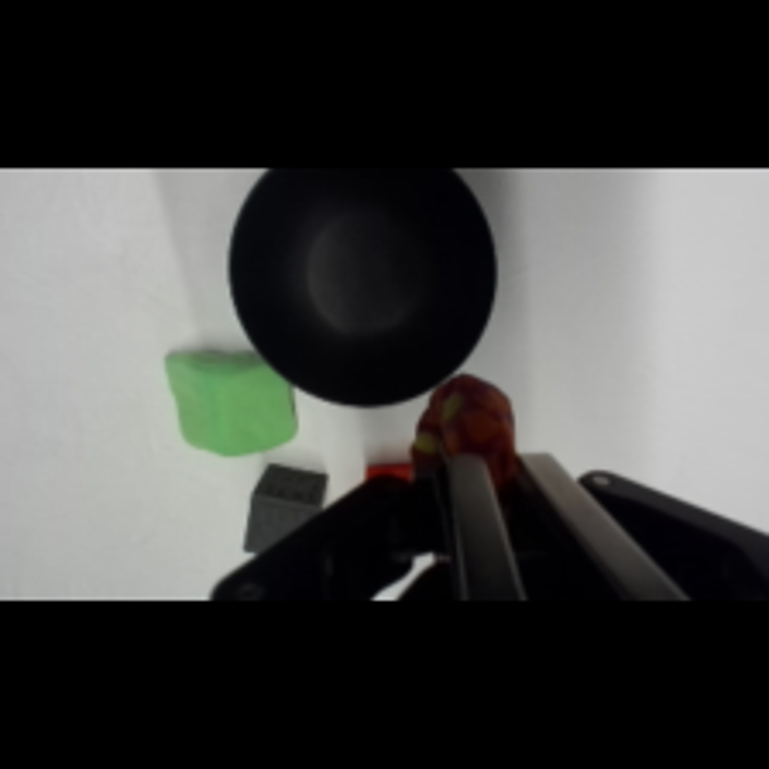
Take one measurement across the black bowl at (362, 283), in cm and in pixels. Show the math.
True size ≈ 17.6 cm
Opposite edges: (231, 288), (492, 288)
Apparent size = 492 - 231 = 261 px
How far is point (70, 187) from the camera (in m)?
0.315
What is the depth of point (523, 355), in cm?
34.8
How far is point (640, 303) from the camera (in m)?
0.335
